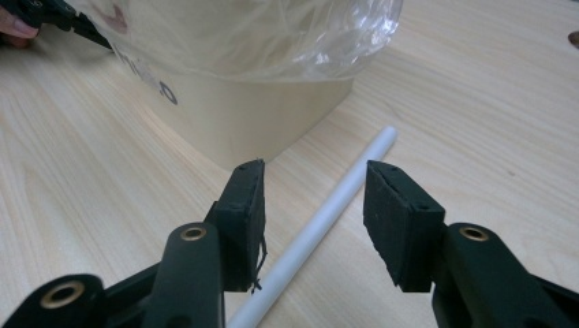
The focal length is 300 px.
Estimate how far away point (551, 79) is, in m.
0.26
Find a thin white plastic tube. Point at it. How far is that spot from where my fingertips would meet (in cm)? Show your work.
Where the fingertips would meet: at (312, 181), depth ≈ 11.2 cm
Thin white plastic tube: at (321, 220), depth ≈ 17.2 cm
Forward = object depth - fingertip depth = 17.2 - 11.2 = 6.0 cm
Right of the fingertips ≈ 1.0 cm
Down from the fingertips ≈ 2.6 cm
Distance = √(forward² + right² + down²) = √(6.0² + 1.0² + 2.6²) = 6.6 cm
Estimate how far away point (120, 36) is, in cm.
15.6
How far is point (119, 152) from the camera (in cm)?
21.0
